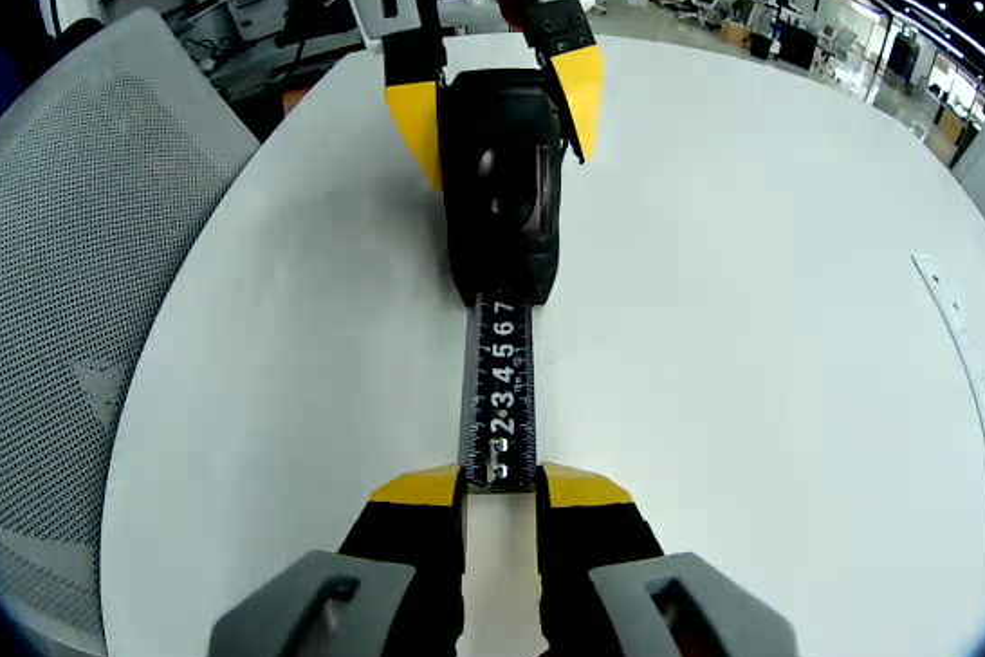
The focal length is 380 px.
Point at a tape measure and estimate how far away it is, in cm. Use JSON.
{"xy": [498, 448], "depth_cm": 11.3}
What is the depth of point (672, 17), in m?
3.576
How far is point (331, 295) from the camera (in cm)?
17.8
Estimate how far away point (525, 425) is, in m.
0.119
